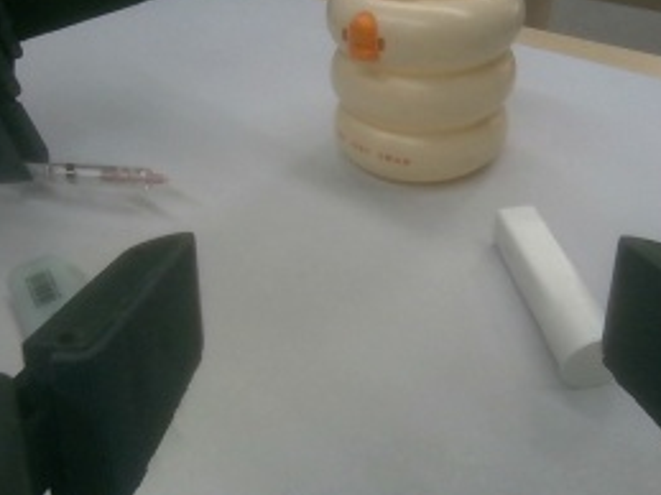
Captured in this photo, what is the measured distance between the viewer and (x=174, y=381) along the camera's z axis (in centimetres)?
8.4

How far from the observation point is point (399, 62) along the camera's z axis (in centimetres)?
26.0

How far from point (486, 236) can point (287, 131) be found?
0.157 metres

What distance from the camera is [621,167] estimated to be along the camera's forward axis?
0.314 metres

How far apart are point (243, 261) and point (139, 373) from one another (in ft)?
0.656

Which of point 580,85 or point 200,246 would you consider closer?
point 200,246

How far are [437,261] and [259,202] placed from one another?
10.5 cm

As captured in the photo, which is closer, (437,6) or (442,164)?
(437,6)

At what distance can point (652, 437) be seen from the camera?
0.623 feet

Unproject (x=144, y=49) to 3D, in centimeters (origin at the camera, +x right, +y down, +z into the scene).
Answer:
(-16.3, -17.4, 48.5)

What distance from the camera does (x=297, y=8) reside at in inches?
21.52

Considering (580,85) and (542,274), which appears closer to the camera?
(542,274)

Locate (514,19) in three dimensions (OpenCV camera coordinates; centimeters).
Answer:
(8.9, -11.1, 26.1)

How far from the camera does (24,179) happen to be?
315 mm

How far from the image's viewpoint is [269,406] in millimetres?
211

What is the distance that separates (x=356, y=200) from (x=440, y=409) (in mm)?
133

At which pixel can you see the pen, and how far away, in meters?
(98, 174), 0.315 meters

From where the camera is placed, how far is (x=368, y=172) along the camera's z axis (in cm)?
32.4
